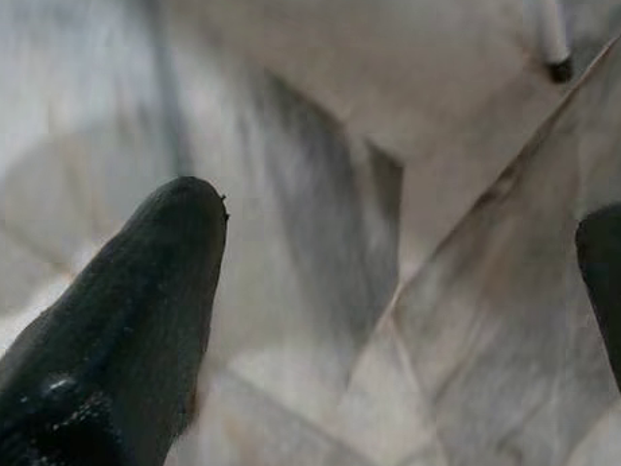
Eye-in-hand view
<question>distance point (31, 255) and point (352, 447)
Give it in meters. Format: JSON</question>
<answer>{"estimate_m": 0.433}</answer>
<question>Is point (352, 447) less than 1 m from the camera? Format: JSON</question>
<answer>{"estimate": true}</answer>
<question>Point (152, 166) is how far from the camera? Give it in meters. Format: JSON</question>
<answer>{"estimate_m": 0.629}</answer>
